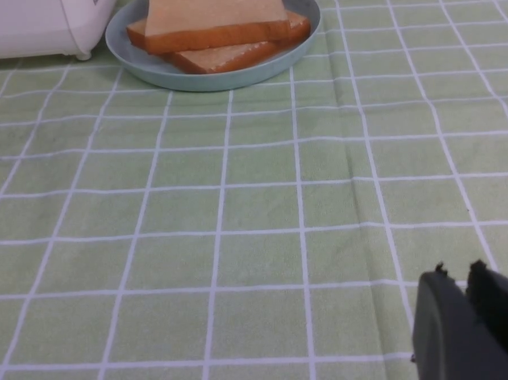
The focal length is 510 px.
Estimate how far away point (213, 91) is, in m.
0.409
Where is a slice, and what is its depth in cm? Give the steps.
Position in the image: (215, 9)
Opposite edges: (147, 17), (282, 2)
Apparent size = √((282 - 147)² + (17 - 2)²) = 136 px
True size ≈ 11.5 cm
Distance from the camera = focal length · true size / apparent size = 510 · 11.5 / 136 = 43.1 cm
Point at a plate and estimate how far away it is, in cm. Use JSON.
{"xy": [144, 66], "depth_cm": 43.5}
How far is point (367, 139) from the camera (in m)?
0.349
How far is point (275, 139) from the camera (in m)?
0.358
